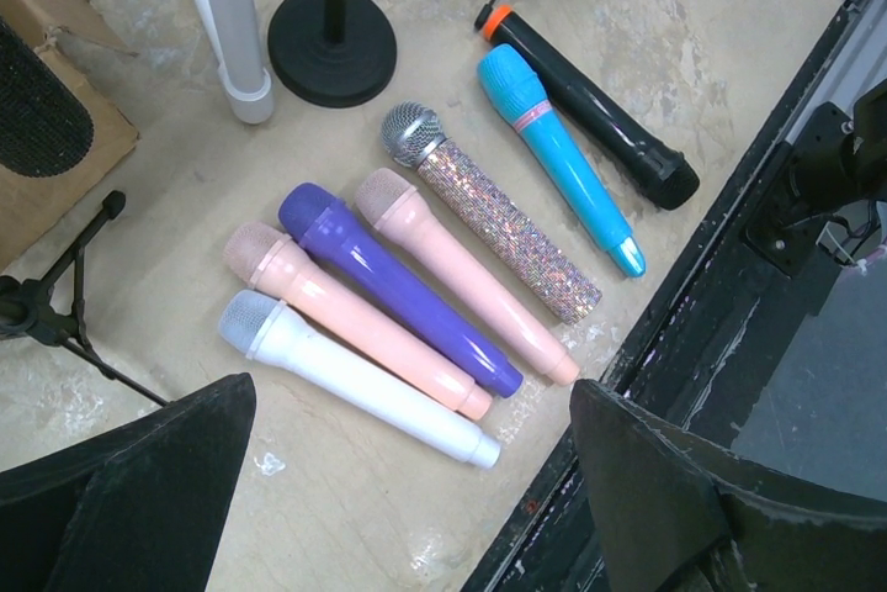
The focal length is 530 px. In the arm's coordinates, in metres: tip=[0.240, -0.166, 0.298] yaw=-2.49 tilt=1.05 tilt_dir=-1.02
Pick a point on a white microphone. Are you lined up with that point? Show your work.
White microphone: at (266, 329)
Going straight down, the gripper lands at: (364, 397)
Offset right in the picture ≈ -0.071 m
Offset up in the picture ≈ 0.045 m
Picture right, in the arm's axes = (cos(yaw), sin(yaw)) = (cos(-2.49), sin(-2.49)) = (-0.795, -0.606)
Picture up, in the arm's axes = (-sin(yaw), cos(yaw)) = (0.606, -0.795)
Move = offset right * picture right + offset up * picture up = -0.071 * (-0.795, -0.606) + 0.045 * (0.606, -0.795) = (0.084, 0.007) m
Target = tip + move = (0.240, -0.166) + (0.084, 0.007) = (0.324, -0.159) m
Length of the move = sqrt(0.084^2 + 0.007^2) = 0.084 m
Lined up (within 0.02 m)? 0.084 >= 0.02, so no
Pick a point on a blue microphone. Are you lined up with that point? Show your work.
Blue microphone: at (509, 79)
Going straight down, the gripper lands at: (364, 397)
Offset right in the picture ≈ 0.112 m
Offset up in the picture ≈ 0.268 m
Picture right, in the arm's axes = (cos(yaw), sin(yaw)) = (cos(-2.49), sin(-2.49)) = (-0.795, -0.606)
Picture up, in the arm's axes = (-sin(yaw), cos(yaw)) = (0.606, -0.795)
Move = offset right * picture right + offset up * picture up = 0.112 * (-0.795, -0.606) + 0.268 * (0.606, -0.795) = (0.073, -0.281) m
Target = tip + move = (0.240, -0.166) + (0.073, -0.281) = (0.313, -0.447) m
Length of the move = sqrt(0.073^2 + (-0.281)^2) = 0.290 m
Lined up (within 0.02 m)? 0.290 >= 0.02, so no
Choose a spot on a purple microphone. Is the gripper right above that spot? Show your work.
Purple microphone: at (320, 222)
Going straight down, the gripper lands at: (364, 397)
Offset right in the picture ≈ -0.038 m
Offset up in the picture ≈ 0.127 m
Picture right, in the arm's axes = (cos(yaw), sin(yaw)) = (cos(-2.49), sin(-2.49)) = (-0.795, -0.606)
Picture up, in the arm's axes = (-sin(yaw), cos(yaw)) = (0.606, -0.795)
Move = offset right * picture right + offset up * picture up = -0.038 * (-0.795, -0.606) + 0.127 * (0.606, -0.795) = (0.107, -0.078) m
Target = tip + move = (0.240, -0.166) + (0.107, -0.078) = (0.347, -0.244) m
Length of the move = sqrt(0.107^2 + (-0.078)^2) = 0.132 m
Lined up (within 0.02 m)? 0.132 >= 0.02, so no
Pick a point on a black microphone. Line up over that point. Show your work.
Black microphone: at (664, 179)
Going straight down, the gripper lands at: (364, 397)
Offset right in the picture ≈ 0.255 m
Offset up in the picture ≈ 0.192 m
Picture right, in the arm's axes = (cos(yaw), sin(yaw)) = (cos(-2.49), sin(-2.49)) = (-0.795, -0.606)
Picture up, in the arm's axes = (-sin(yaw), cos(yaw)) = (0.606, -0.795)
Move = offset right * picture right + offset up * picture up = 0.255 * (-0.795, -0.606) + 0.192 * (0.606, -0.795) = (-0.086, -0.307) m
Target = tip + move = (0.240, -0.166) + (-0.086, -0.307) = (0.154, -0.473) m
Length of the move = sqrt((-0.086)^2 + (-0.307)^2) = 0.319 m
Lined up before moving (within 0.02 m)? 0.319 >= 0.02, so no
